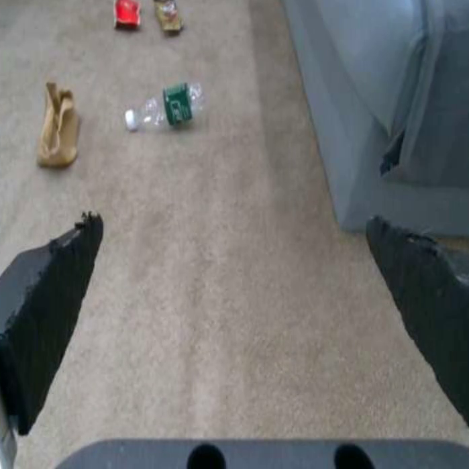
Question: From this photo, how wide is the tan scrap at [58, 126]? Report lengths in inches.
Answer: 2.7 inches

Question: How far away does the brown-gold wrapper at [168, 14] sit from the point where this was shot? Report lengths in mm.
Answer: 1077 millimetres

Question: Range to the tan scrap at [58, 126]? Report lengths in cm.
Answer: 69.5 centimetres

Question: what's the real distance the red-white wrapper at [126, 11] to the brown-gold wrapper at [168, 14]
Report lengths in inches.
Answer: 5.4 inches

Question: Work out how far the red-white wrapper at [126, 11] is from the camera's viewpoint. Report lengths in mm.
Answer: 1031 millimetres

